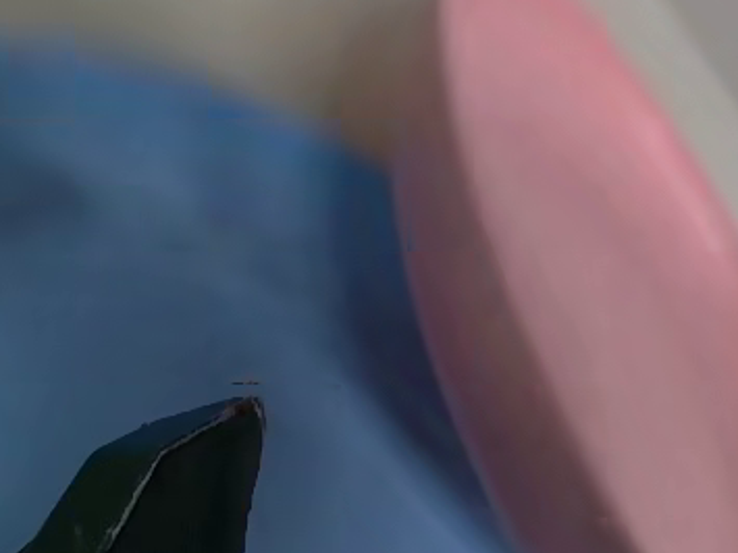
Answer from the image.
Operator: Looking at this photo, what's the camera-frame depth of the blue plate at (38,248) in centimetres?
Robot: 12.5
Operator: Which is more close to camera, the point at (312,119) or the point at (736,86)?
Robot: point at (312,119)
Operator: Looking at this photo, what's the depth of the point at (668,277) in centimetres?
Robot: 22.1
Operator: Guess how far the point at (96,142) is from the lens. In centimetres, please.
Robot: 13.6
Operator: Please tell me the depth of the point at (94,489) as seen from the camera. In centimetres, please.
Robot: 7.2
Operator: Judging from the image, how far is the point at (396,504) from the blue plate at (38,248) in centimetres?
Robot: 7.0
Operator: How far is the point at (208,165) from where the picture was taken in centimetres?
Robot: 14.8
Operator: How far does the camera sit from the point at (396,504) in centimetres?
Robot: 14.4
